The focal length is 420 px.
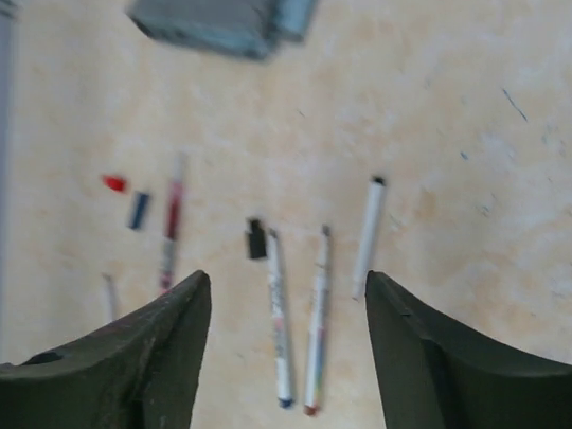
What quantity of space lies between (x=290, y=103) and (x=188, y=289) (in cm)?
23.6

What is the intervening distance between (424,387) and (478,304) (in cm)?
16.7

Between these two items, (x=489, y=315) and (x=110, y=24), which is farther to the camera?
(x=110, y=24)

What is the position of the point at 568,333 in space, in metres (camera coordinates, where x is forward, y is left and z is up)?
(0.208, -0.148, -0.062)

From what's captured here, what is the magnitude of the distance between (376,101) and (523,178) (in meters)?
0.111

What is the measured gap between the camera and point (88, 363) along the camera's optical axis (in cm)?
7.6

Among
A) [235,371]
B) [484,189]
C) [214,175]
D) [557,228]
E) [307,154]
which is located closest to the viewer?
[557,228]

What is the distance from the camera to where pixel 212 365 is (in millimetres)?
361

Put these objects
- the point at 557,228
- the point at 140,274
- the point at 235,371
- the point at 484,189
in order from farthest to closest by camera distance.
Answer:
1. the point at 140,274
2. the point at 235,371
3. the point at 484,189
4. the point at 557,228

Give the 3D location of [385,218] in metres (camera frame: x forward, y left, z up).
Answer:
(0.277, -0.067, -0.003)

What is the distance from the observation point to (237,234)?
35.8 centimetres

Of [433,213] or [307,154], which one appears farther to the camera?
[307,154]

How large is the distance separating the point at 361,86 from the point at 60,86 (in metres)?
0.478

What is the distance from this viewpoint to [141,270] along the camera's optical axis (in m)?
0.436

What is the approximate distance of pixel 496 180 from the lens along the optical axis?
0.238 meters

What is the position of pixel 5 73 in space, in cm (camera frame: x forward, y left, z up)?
(75.1, 49.5, 24.8)

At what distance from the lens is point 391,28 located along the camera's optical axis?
28.9cm

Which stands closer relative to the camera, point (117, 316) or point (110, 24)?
point (117, 316)

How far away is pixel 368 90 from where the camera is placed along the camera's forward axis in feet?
0.969

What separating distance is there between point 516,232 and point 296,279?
6.13 inches

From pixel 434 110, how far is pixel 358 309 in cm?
14.1

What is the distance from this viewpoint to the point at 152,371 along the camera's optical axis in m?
0.096

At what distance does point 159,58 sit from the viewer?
454mm
